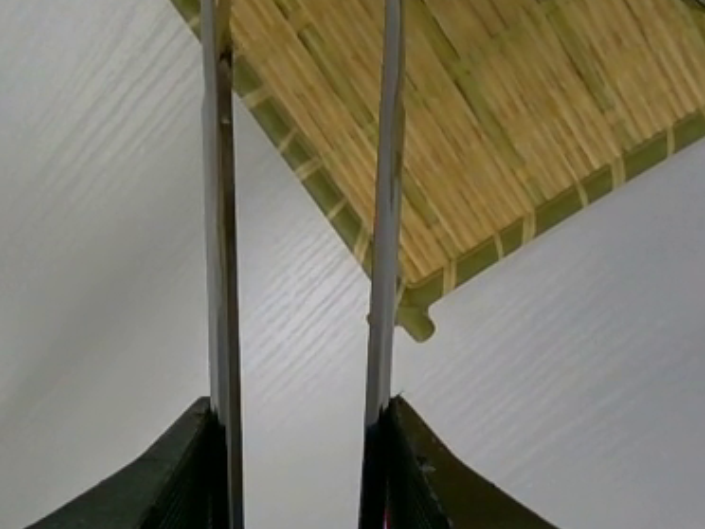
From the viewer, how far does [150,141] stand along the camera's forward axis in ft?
0.886

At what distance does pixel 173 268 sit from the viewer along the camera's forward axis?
0.287 meters

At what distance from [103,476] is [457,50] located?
23.3 cm

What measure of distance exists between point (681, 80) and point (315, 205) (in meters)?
0.128

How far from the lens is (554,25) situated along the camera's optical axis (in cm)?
24.5

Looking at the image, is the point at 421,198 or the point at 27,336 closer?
the point at 421,198

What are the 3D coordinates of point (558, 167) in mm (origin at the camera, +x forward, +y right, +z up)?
(258, 69, 32)

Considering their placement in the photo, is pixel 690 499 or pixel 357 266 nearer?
pixel 357 266

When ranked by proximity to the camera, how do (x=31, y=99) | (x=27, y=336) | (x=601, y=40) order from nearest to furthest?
(x=601, y=40), (x=31, y=99), (x=27, y=336)

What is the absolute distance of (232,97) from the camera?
260 mm

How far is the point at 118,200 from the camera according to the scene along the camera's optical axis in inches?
10.97

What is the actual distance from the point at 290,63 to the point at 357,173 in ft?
0.140

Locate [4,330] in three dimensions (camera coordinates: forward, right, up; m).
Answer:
(0.301, -0.145, -0.028)

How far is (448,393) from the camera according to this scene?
0.979ft

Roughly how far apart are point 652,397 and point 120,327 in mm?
214

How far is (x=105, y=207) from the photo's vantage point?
0.918 feet

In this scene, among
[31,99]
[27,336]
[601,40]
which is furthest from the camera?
[27,336]

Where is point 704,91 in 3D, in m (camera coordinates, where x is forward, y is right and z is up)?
(0.247, 0.113, 0.055)

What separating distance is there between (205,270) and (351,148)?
0.248 feet

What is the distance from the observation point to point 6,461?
324 millimetres

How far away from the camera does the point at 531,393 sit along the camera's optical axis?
0.296 m

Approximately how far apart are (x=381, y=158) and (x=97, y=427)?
0.562ft

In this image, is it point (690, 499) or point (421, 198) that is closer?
point (421, 198)
